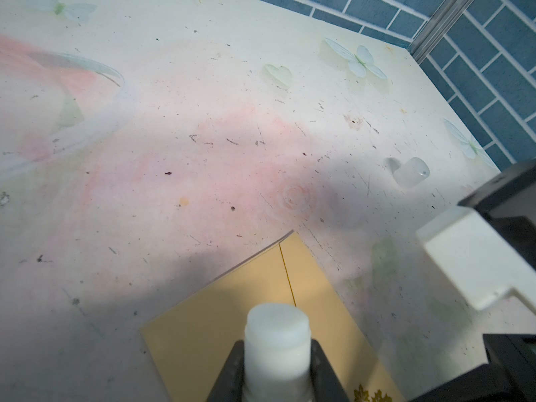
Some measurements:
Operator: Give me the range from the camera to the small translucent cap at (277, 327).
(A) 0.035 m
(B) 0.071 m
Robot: B
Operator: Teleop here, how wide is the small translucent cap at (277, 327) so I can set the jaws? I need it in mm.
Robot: 21 mm
